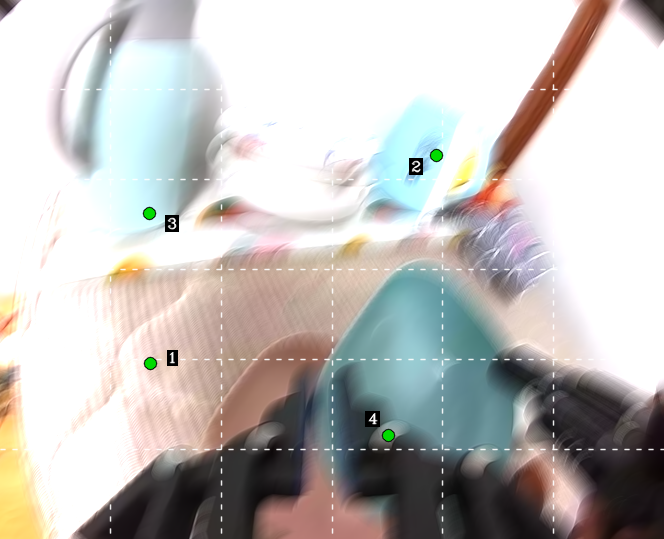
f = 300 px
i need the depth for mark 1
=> 7.2 in
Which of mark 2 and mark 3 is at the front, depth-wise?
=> mark 3
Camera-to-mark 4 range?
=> 2.8 in
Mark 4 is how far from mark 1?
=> 7.5 in
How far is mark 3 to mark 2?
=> 15.2 in
